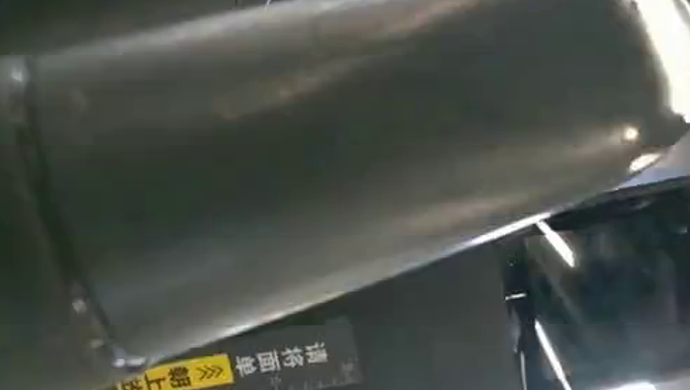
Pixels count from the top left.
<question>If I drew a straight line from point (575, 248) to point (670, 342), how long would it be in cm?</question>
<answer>~9.4 centimeters.</answer>
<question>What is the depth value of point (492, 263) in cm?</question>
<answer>~37.0 centimeters.</answer>
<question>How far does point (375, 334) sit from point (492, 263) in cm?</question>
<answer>~8.5 centimeters.</answer>
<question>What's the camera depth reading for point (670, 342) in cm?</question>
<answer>~37.1 centimeters.</answer>
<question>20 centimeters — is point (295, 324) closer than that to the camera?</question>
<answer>Nope.</answer>
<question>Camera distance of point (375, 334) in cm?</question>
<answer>~37.7 centimeters.</answer>
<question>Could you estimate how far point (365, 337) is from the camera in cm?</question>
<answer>~37.8 centimeters.</answer>
